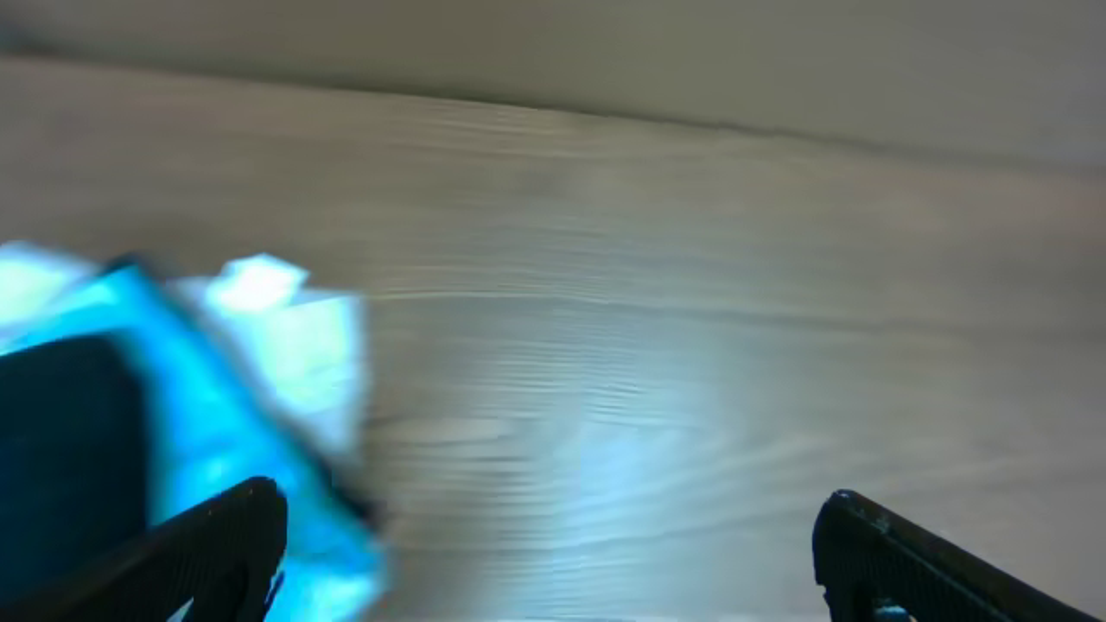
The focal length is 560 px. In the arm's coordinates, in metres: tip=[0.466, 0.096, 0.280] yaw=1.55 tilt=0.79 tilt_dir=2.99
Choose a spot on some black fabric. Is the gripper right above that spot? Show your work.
Black fabric: at (71, 389)
Where the gripper would land: (493, 504)
Offset right in the picture ≈ -0.210 m
Offset up in the picture ≈ 0.051 m
Picture right, in the arm's axes = (cos(yaw), sin(yaw)) = (cos(1.55), sin(1.55)) = (0.021, 1.000)
Picture up, in the arm's axes = (-sin(yaw), cos(yaw)) = (-1.000, 0.021)
Move = offset right · picture right + offset up · picture up = -0.210 · (0.021, 1.000) + 0.051 · (-1.000, 0.021) = (-0.055, -0.209) m
Goal = tip + move = (0.466, 0.096) + (-0.055, -0.209) = (0.411, -0.113) m
Length of the move = √((-0.055)² + (-0.209)²) = 0.216 m
Lined up (within 0.02 m)? 0.216 ≥ 0.02, so no
